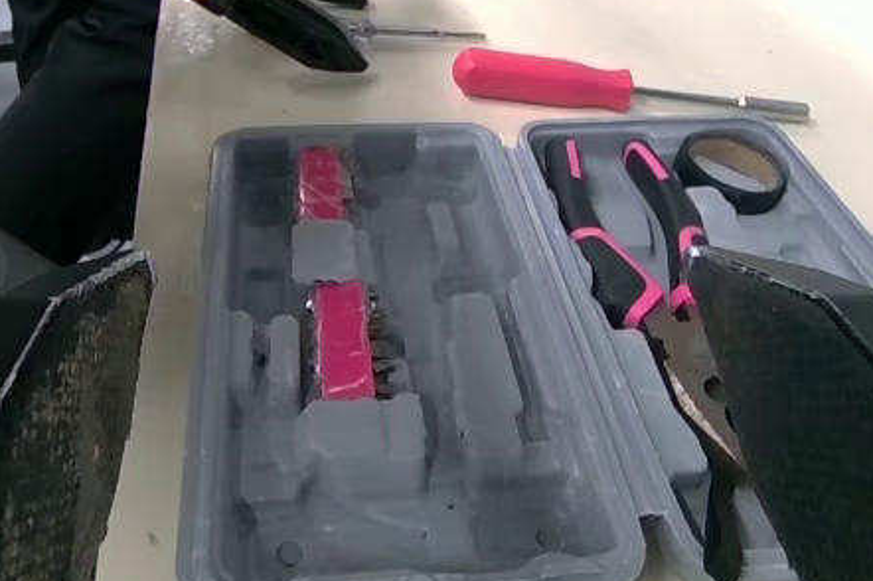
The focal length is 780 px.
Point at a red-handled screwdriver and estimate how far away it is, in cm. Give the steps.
Position in the image: (488, 74)
Endpoints: (452, 69), (808, 118)
Size in the image = sqrt((808 - 452)**2 + (118 - 69)**2) = 359 px
Actual size ~ 17.0 cm
Depth = focal length * actual size / size in the image = 780 * 17.0 / 359 = 36.9 cm
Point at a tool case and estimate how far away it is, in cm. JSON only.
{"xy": [500, 489], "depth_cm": 21.5}
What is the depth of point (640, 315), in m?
0.252
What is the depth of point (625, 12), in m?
0.443
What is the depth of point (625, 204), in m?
0.300
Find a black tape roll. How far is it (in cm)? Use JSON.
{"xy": [733, 153], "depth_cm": 31.9}
